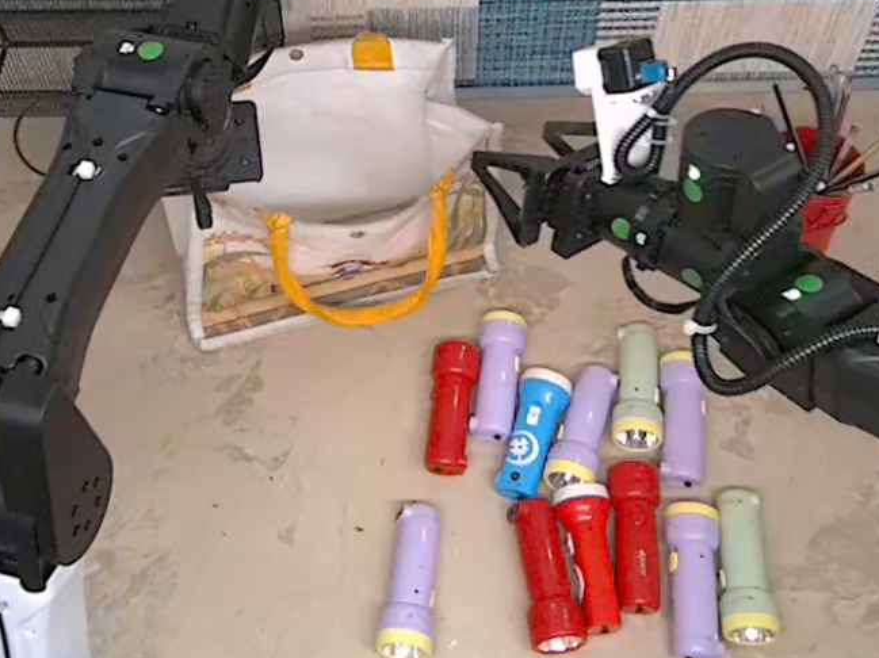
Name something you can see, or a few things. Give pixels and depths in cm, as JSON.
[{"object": "purple flashlight", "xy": [695, 543], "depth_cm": 85.8}, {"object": "purple flashlight", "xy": [574, 456], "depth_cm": 90.7}, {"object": "blue flashlight", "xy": [539, 417], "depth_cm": 93.2}, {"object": "purple flashlight lone", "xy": [416, 519], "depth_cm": 87.1}, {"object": "purple flashlight", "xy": [501, 332], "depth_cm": 98.8}]
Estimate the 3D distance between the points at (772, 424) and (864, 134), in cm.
29.8
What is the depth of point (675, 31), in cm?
122.2
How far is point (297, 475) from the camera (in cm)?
93.5
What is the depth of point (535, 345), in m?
1.014
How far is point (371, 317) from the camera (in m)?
0.977
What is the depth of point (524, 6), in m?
1.182
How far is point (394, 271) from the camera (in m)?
1.044
